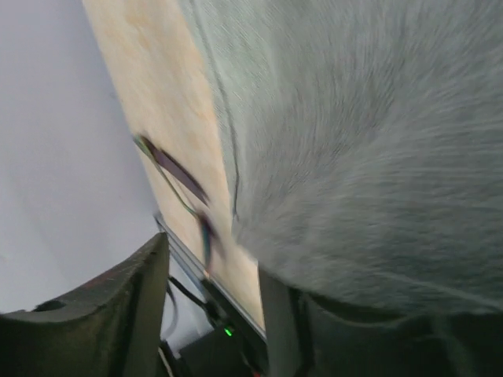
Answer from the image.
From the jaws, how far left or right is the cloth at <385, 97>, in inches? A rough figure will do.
My estimate is 2 in right.
